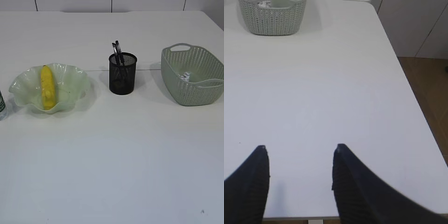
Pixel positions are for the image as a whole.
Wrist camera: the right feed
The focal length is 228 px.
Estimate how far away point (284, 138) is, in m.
0.376
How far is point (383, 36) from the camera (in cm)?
58.5
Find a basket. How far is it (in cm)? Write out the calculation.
Pixel: (272, 18)
Edge pixels: (242, 18), (302, 18)
Apparent span = 302 - 242 = 60 px
Physical span: about 13.4 cm
Depth = focal length * physical span / apparent span = 228 * 13.4 / 60 = 50.9 cm
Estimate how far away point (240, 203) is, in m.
0.069
